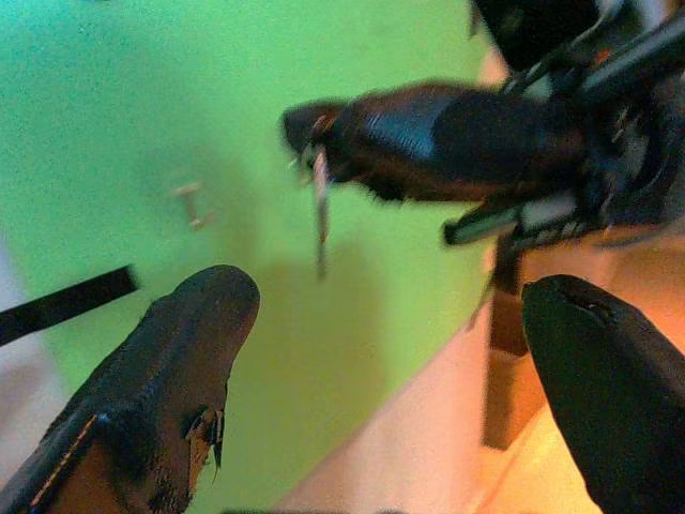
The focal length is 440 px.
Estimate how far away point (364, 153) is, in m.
0.103
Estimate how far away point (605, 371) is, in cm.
7.3
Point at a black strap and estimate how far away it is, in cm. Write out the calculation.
Pixel: (34, 316)
Endpoints: (59, 291), (69, 318)
Size in pixels = sqrt((69 - 59)**2 + (318 - 291)**2) = 29 px
Real size ~ 1.6 cm
Distance from the camera = focal length * real size / size in pixels = 440 * 1.6 / 29 = 24.3 cm
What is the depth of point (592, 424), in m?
0.076
